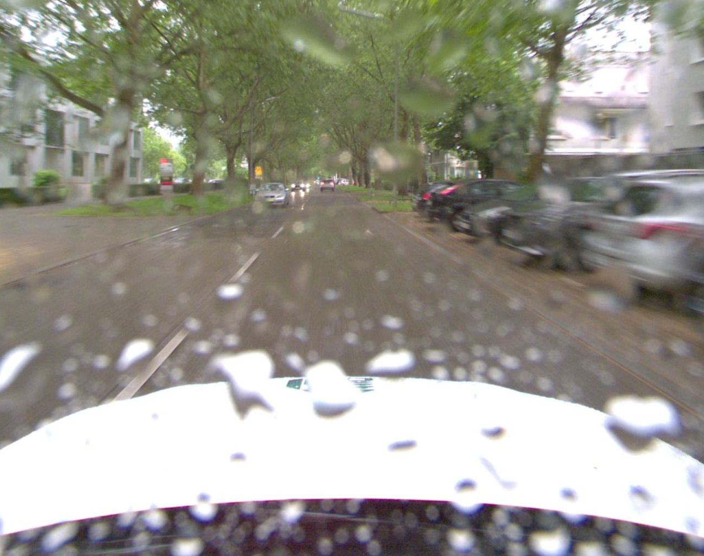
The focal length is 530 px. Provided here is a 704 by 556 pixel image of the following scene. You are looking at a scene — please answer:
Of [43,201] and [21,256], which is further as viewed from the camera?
[43,201]

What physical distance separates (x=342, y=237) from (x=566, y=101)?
30171 millimetres

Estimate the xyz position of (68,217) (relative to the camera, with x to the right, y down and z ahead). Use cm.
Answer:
(-1054, -220, 1903)

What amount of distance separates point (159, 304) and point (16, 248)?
22.4 feet

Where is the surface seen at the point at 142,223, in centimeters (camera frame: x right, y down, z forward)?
(-737, -187, 1812)

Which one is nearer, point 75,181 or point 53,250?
point 53,250

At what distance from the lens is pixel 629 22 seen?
764 centimetres

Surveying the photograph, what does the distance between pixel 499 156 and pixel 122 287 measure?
30071mm

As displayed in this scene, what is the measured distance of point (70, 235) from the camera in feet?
46.9

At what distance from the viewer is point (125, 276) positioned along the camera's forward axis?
29.2 feet

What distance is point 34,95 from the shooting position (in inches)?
987

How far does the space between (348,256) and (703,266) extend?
21.9 feet

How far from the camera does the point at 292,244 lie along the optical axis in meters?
12.2

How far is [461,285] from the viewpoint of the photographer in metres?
7.83

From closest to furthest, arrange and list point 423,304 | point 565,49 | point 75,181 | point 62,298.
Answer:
point 423,304 → point 62,298 → point 565,49 → point 75,181

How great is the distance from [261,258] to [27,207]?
1810 centimetres

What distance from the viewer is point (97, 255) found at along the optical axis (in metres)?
11.3

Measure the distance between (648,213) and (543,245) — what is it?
2.62 m

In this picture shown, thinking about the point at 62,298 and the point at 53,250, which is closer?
the point at 62,298

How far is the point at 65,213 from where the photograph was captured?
19.9 m

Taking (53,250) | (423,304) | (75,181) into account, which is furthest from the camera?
(75,181)

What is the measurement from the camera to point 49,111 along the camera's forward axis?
26569mm

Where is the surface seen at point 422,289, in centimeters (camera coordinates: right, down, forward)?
(92, 12, 748)
